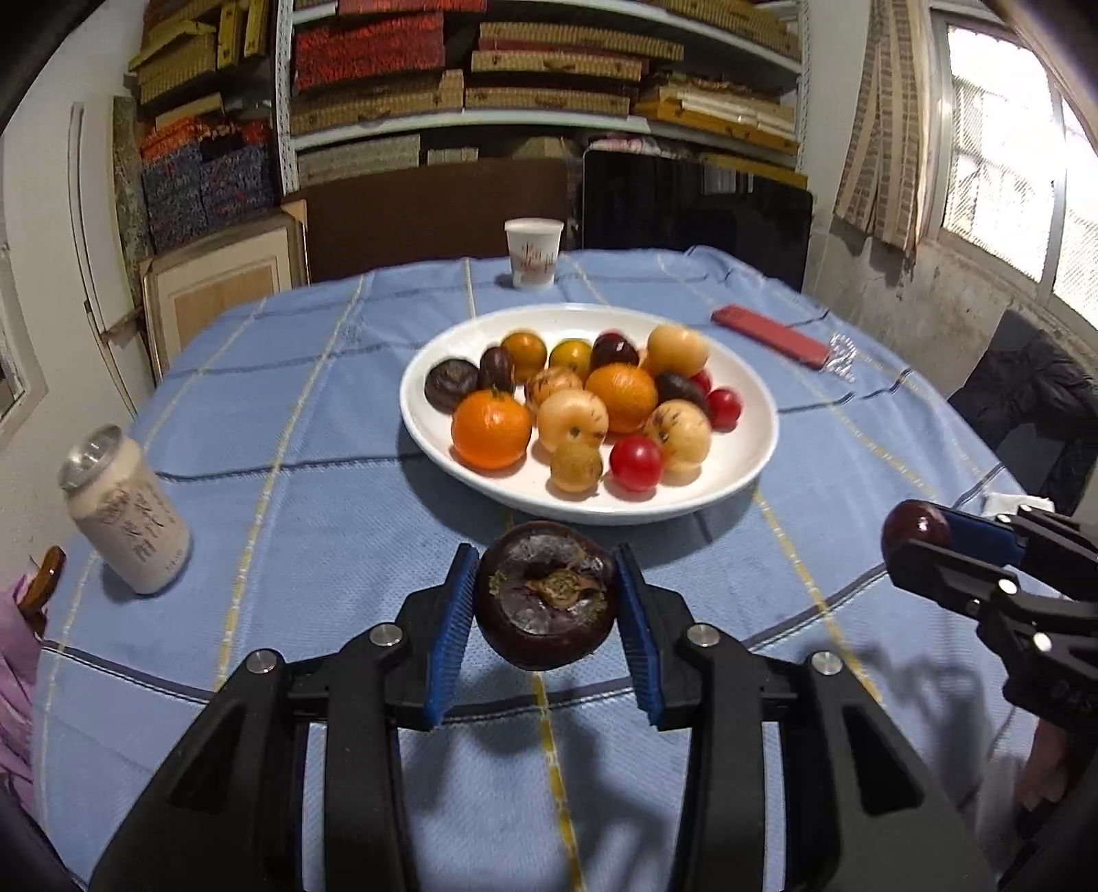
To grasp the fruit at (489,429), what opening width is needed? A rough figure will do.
Somewhere near 4 cm.
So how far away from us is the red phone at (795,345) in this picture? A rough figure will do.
Depth: 41 cm.
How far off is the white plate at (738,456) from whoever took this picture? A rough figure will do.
25 cm or so.
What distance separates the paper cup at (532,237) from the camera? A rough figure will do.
That's 45 cm.
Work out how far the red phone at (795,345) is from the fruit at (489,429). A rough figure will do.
roughly 38 cm
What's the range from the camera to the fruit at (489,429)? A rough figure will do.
Approximately 22 cm.
